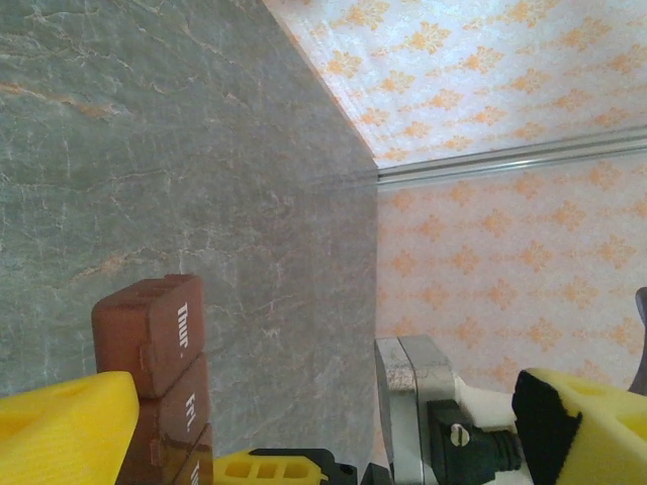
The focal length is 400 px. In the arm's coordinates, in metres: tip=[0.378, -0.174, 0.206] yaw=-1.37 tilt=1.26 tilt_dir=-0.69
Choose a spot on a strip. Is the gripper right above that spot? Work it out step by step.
Strip: pixel (153, 334)
Spot straight below the gripper: (164, 379)
Offset right in the picture ≈ -0.007 m
Offset up in the picture ≈ 0.013 m
Picture right, in the arm's axes = (cos(yaw), sin(yaw)) = (cos(-1.37), sin(-1.37)) = (0.199, -0.980)
Picture up, in the arm's axes = (-sin(yaw), cos(yaw)) = (0.980, 0.199)
Move = offset right × picture right + offset up × picture up = -0.007 × (0.199, -0.980) + 0.013 × (0.980, 0.199) = (0.011, 0.009) m
New position = tip + move = (0.378, -0.174) + (0.011, 0.009) = (0.389, -0.165) m
Length of the move = √(0.011² + 0.009²) = 0.014 m
Lined up (within 0.02 m)? 0.014 < 0.02, so yes
